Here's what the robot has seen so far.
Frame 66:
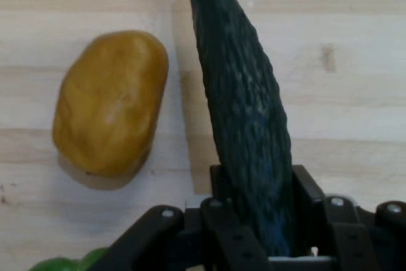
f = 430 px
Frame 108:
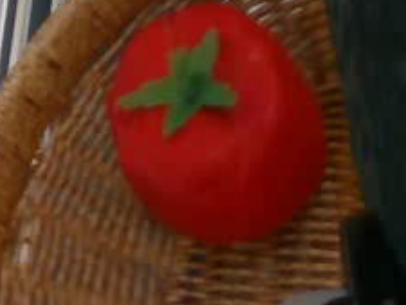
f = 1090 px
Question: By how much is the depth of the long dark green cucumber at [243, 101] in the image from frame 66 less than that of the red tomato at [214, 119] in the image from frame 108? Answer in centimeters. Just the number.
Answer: 17.7

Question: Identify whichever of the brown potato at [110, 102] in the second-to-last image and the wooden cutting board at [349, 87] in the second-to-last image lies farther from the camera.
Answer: wooden cutting board

